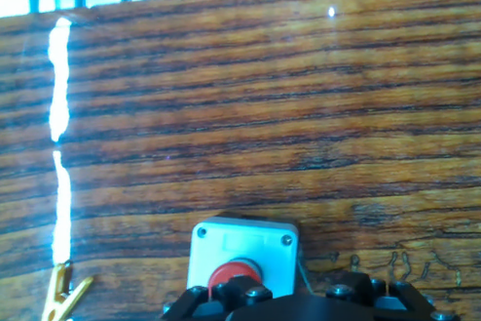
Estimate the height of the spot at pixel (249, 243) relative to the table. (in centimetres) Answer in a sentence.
It's 6.9 cm up.
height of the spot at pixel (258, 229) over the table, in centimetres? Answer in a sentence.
It's 6.8 cm up.
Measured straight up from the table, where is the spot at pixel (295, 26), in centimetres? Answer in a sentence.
Its height is 0.0 cm.
